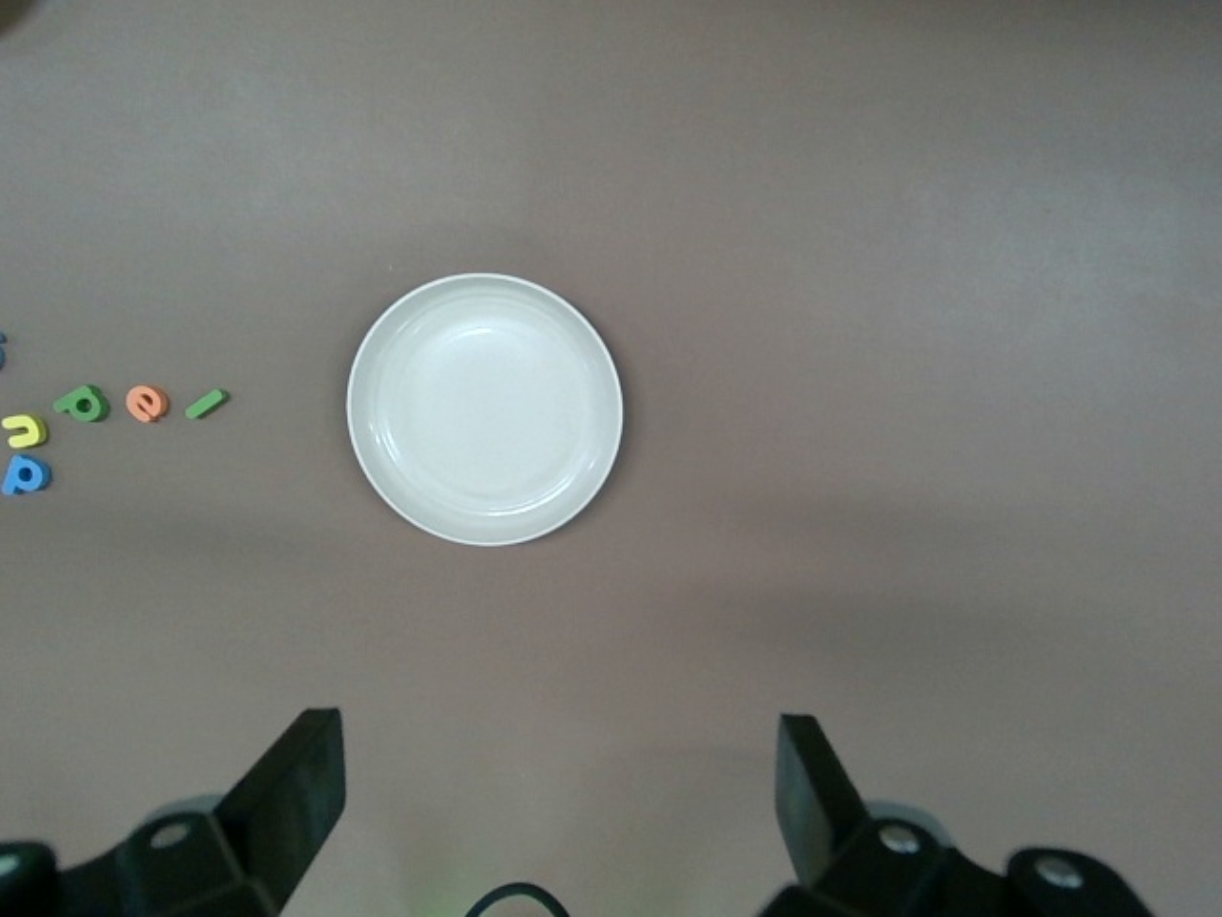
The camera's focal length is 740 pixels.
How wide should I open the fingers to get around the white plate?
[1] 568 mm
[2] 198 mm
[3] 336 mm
[2]
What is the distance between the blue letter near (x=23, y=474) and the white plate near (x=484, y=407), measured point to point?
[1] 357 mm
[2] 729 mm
[1]
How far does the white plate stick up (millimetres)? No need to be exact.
18 mm
